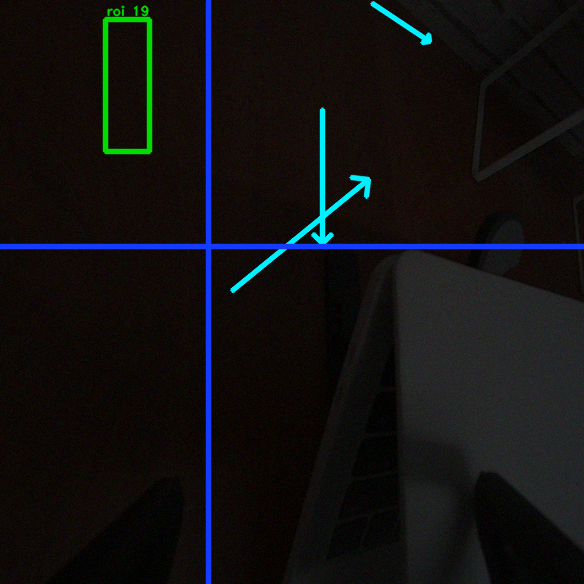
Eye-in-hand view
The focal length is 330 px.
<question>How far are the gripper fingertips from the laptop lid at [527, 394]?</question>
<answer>3.2 in from the fingertips.</answer>
